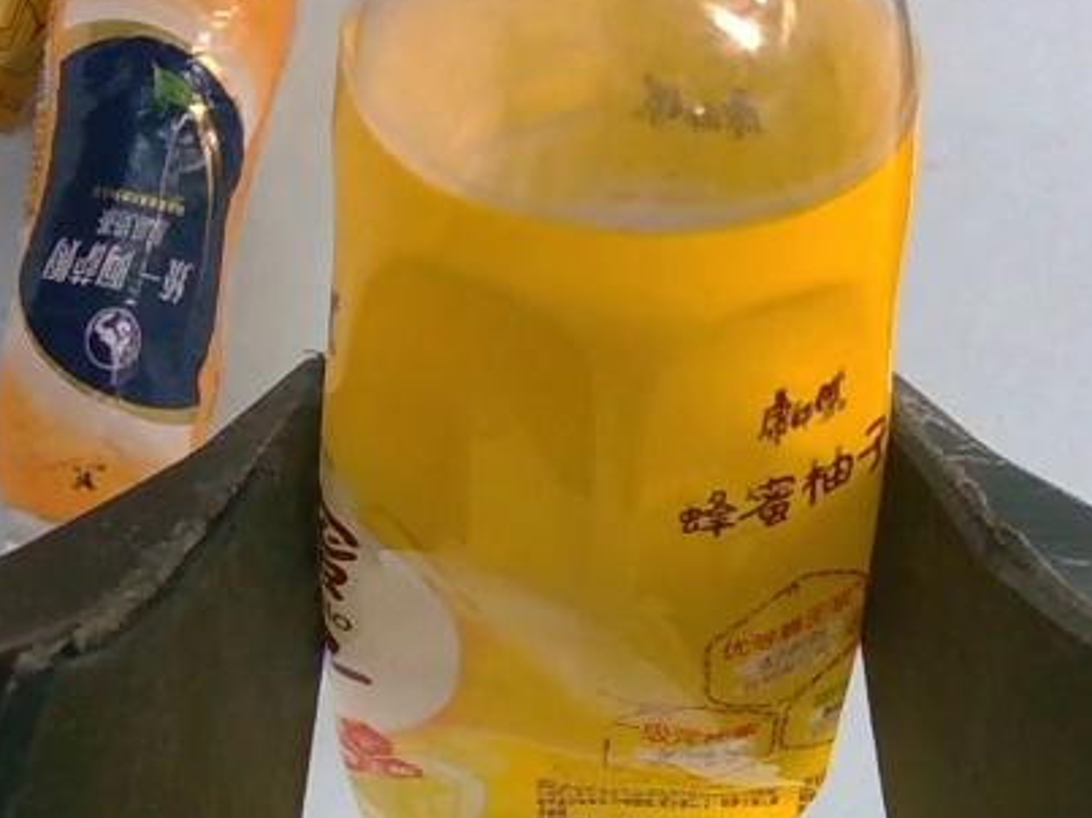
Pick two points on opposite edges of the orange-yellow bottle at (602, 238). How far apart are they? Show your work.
Real size: about 5.0 cm
Opposite edges: (335, 227), (901, 251)
Apparent size = sqrt((901 - 335)^2 + (251 - 227)^2) = 567 px
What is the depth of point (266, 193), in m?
0.380
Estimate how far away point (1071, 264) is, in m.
0.334
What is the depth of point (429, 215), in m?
0.093
